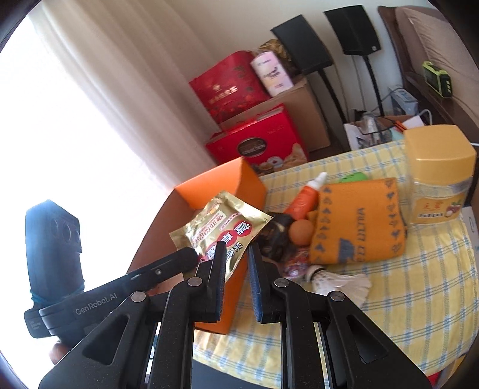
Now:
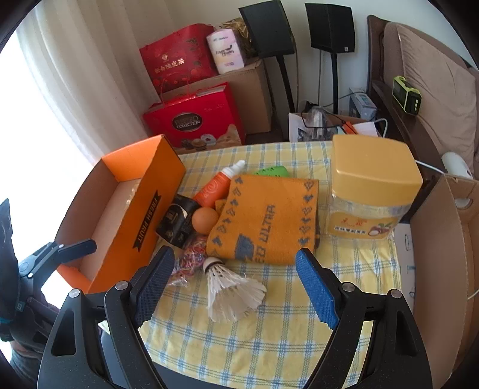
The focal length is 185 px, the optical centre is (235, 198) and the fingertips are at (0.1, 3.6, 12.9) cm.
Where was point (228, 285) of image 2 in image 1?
[343, 283]
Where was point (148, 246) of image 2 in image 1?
[243, 265]
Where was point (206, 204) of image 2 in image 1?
[299, 217]
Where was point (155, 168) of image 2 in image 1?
[242, 188]
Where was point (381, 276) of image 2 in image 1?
[459, 255]
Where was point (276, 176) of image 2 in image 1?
[358, 180]
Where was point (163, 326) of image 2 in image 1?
[261, 342]
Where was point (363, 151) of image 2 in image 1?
[431, 137]
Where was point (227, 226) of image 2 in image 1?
[326, 233]
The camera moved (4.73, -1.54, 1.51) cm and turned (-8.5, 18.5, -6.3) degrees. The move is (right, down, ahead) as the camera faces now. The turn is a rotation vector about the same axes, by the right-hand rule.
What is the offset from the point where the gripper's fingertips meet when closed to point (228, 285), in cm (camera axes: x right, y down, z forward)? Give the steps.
In image 1: (343, 283)
Lens distortion: too large to triangulate
Depth by eye ≈ 15.5 cm
Right of the camera ≈ -0.6 cm
Down from the camera ≈ 7.9 cm
From the fingertips = (right, down, depth) - fingertips = (-0.6, 7.9, 15.5) - (0.1, 3.6, 12.9) = (-0.7, 4.3, 2.6) cm
Would the fingertips close on that exact spot? no
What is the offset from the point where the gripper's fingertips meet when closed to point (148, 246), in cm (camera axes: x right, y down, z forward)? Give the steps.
In image 1: (243, 265)
Lens distortion: too large to triangulate
Depth by eye ≈ 25.1 cm
Right of the camera ≈ -13.0 cm
Down from the camera ≈ 7.2 cm
From the fingertips = (right, down, depth) - fingertips = (-13.0, 7.2, 25.1) - (0.1, 3.6, 12.9) = (-13.1, 3.6, 12.2) cm
Would the fingertips close on that exact spot? no
